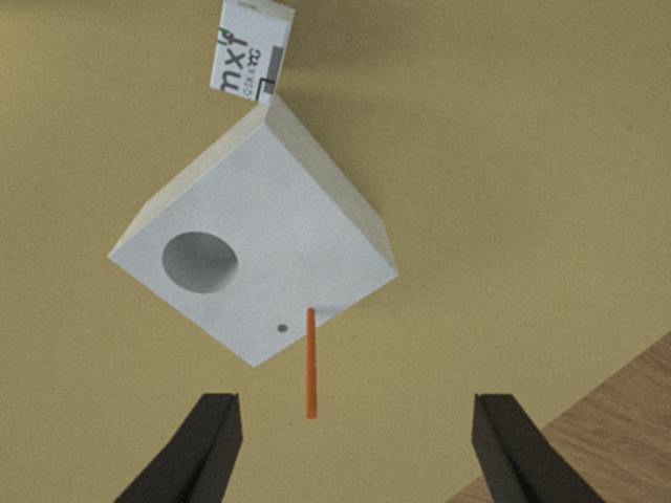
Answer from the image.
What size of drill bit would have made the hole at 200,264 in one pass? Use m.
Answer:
0.034
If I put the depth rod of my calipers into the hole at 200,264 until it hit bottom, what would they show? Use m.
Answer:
0.029
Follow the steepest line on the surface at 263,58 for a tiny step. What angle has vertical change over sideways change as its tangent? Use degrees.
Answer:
0
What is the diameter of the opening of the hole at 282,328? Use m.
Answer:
0.006
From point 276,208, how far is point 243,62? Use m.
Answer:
0.061
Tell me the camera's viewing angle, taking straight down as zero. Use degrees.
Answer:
32
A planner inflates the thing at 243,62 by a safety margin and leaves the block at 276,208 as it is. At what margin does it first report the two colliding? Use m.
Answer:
0.010
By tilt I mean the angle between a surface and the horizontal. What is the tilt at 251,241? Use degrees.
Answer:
0
